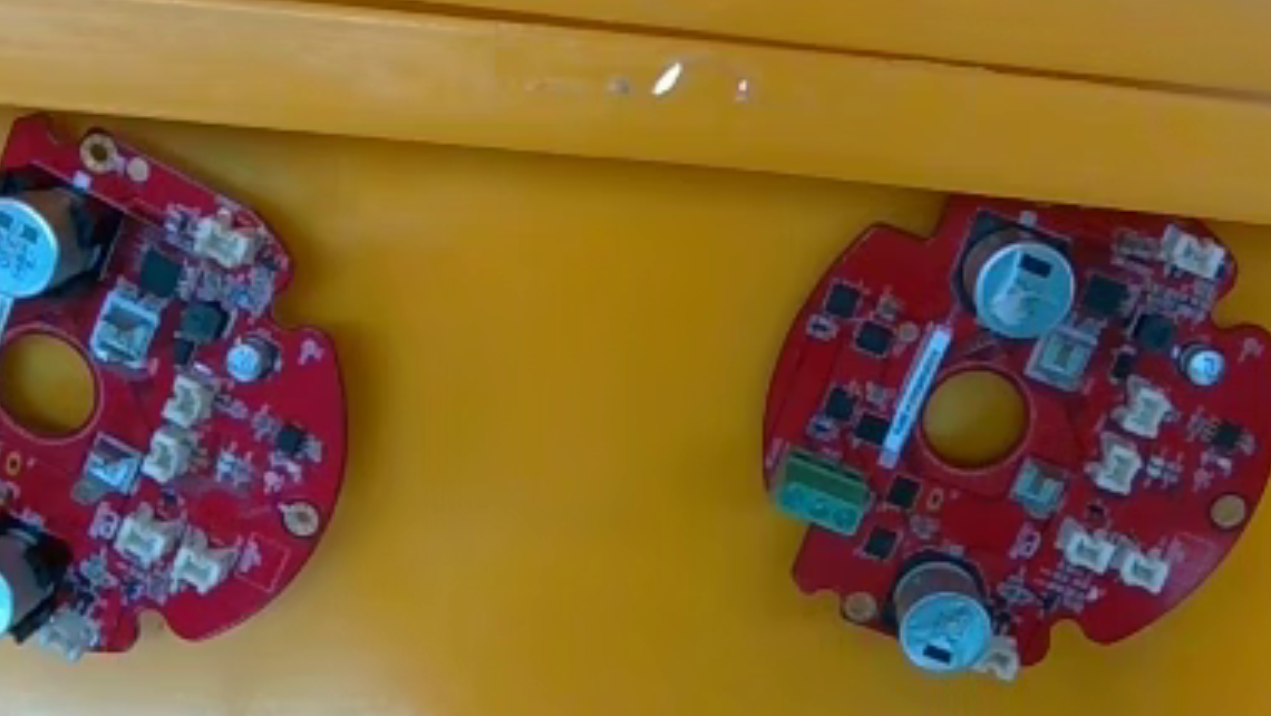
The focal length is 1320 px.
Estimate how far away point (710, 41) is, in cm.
15.7
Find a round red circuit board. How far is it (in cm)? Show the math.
Position in the image: (1138, 446)
Opposite edges: (766, 416), (1269, 462)
Size in pixels = √((1269 - 766)² + (462 - 416)²) = 505 px
Physical size ≈ 9.1 cm
Distance from the camera = focal length × physical size / size in pixels = 1320 × 9.1 / 505 = 23.8 cm
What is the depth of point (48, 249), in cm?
20.3
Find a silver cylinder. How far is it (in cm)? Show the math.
Position in the image: (28, 245)
Opposite edges: (12, 196), (44, 288)
Size in pixels = √((44 - 12)² + (288 - 196)²) = 97 px
Physical size ≈ 1.5 cm
Distance from the camera = focal length × physical size / size in pixels = 1320 × 1.5 / 97 = 20.4 cm
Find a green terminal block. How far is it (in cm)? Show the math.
Position in the image: (814, 490)
Opposite edges: (778, 474), (868, 510)
Size in pixels = √((868 - 778)² + (510 - 474)²) = 97 px
Physical size ≈ 1.7 cm
Distance from the camera = focal length × physical size / size in pixels = 1320 × 1.7 / 97 = 23.1 cm
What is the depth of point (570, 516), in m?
0.250
